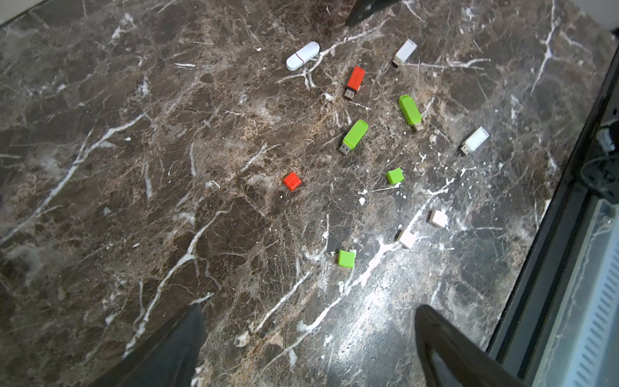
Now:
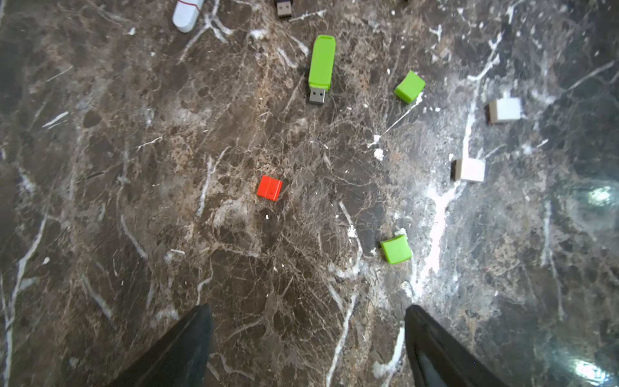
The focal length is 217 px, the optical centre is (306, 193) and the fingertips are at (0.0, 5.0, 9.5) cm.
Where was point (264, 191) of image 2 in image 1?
[288, 181]
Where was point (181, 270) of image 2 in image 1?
[212, 196]
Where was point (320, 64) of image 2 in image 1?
[354, 134]
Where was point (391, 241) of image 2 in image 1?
[346, 252]
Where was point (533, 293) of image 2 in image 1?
[410, 330]
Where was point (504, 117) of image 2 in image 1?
[436, 221]
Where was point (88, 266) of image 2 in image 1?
[153, 158]
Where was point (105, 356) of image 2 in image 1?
[130, 220]
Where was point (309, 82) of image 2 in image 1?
[343, 139]
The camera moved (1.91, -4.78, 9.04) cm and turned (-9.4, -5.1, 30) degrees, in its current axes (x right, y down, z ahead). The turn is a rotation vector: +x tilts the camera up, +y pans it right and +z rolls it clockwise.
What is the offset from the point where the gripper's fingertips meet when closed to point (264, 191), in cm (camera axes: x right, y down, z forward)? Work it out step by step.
Match in image 1: (288, 181)
Lens distortion: small
With the camera's turn undone = (288, 181) rotated by (9.4, 5.1, -30) degrees = (294, 152)
Parallax in y = 152 - 191 = -39 px
Pixels from centre = 152 - 193 = -41 px
Depth = (focal length · move down - pixels from centre · move ahead) / parallax = (217 · (-4.78) - (-41) · 9.04) / (-39) = (-1037.26 - (-370.64)) / (-39) = -666.62 / (-39) = 17.1 cm
Right of the camera = (x - centre x) · depth / focal length = (264 - 306) · 17.1 / 217 = -3.3 cm
Down from the camera = (y - centre y) · depth / focal length = (191 - 193) · 17.1 / 217 = -0.2 cm
Offset = (right, down, depth) - fingertips = (-3.3, -0.2, 17.1) - (0.0, 5.0, 9.5) = (-3.3, -5.2, 7.6) cm
Is that point where the fingertips would close? no
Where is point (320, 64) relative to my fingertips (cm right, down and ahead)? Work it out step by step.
Match in image 1: (354, 134)
Lens distortion: small
With the camera's turn undone = (354, 134) rotated by (9.4, 5.1, -30) degrees = (329, 70)
Parallax in x = 329 - 320 = 9 px, too small to triangulate
Estimated depth ≈ 18.1 cm
Right of the camera ≈ 1.2 cm
Down from the camera ≈ -10.1 cm
Offset = (right, down, depth) - fingertips = (1.2, -10.1, 18.1) - (0.0, 5.0, 9.5) = (1.2, -15.1, 8.6) cm
Is that point where the fingertips would close? no
